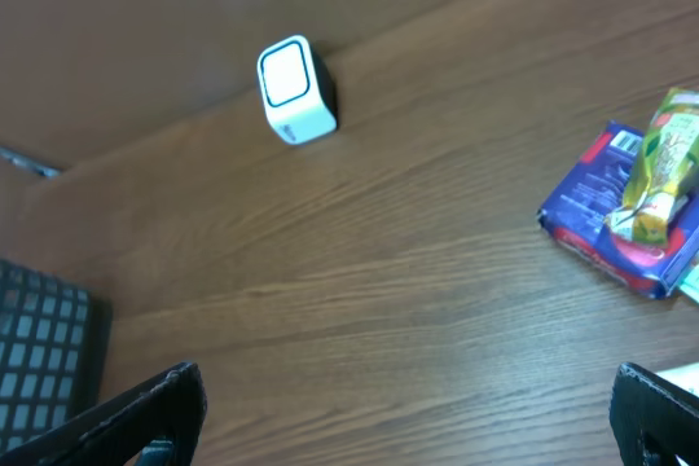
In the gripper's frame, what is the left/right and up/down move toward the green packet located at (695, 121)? 8.6 inches right and 0.7 inches up to line up with the green packet located at (695, 121).
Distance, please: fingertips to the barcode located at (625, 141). 14.5 inches from the fingertips.
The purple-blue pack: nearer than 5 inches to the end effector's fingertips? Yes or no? No
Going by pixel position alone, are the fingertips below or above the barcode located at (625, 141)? The fingertips appear below the barcode located at (625, 141) in the shot.
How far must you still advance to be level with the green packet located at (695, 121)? Around 9.9 inches forward.
